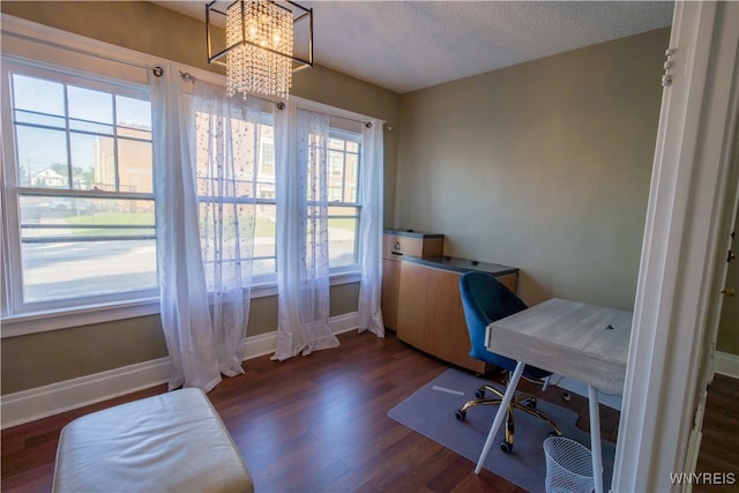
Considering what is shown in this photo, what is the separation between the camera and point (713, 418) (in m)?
2.23

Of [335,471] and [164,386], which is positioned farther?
[164,386]

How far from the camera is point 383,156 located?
378 centimetres

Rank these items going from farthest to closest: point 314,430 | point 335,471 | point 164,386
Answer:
point 164,386
point 314,430
point 335,471

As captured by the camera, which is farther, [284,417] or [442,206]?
[442,206]

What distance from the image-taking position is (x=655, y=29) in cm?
226

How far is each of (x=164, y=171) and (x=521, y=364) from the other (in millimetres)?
2439

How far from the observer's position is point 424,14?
7.25 ft

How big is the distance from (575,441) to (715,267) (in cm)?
138

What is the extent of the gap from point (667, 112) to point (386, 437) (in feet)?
6.41

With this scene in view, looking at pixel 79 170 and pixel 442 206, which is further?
pixel 442 206

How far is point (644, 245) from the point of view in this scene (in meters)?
0.91

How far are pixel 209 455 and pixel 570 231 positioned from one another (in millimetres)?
2746

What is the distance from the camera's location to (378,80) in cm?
346

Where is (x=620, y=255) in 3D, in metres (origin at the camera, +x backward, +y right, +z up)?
(-2.48, 1.80, -0.07)

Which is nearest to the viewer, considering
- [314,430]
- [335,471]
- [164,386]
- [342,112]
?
[335,471]

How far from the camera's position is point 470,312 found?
2.10 metres

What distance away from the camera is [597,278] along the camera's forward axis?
2590mm

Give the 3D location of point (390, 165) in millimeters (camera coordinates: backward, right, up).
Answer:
(-3916, 241, 912)

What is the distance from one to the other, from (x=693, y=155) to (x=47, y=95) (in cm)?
295

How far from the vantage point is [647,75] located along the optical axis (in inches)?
91.2

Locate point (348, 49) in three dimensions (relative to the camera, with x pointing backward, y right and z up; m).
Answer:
(-2.77, -0.17, 1.58)

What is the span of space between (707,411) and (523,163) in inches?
84.1
